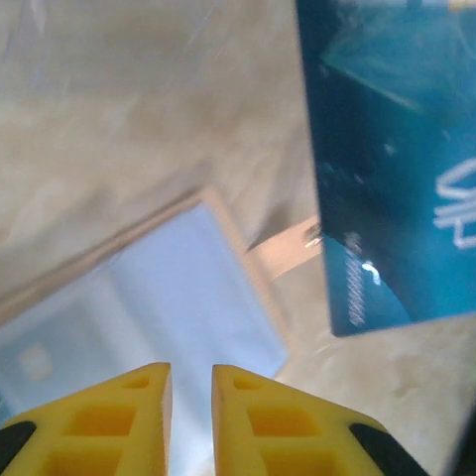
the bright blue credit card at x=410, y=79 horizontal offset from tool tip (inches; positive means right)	+1.5
